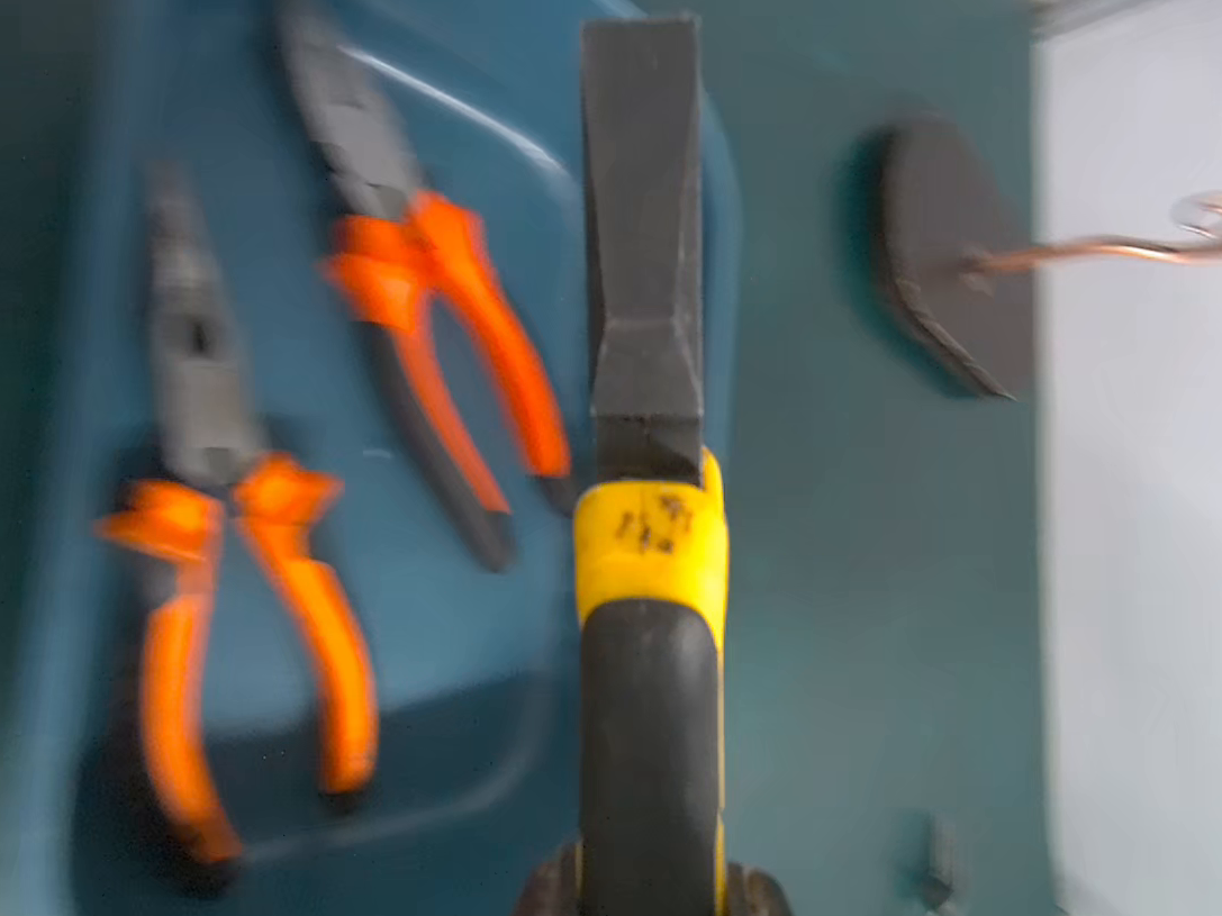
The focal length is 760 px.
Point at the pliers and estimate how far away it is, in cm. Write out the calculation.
Location: (410, 254)
Edge pixels: (347, 297), (481, 237)
Size in the image = sqrt((481 - 347)^2 + (297 - 237)^2) = 147 px
Real size ≈ 4.5 cm
Depth = focal length * real size / size in the image = 760 * 4.5 / 147 = 23.3 cm
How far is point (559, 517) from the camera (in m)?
0.28
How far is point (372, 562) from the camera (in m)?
0.23
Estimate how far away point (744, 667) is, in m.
0.35
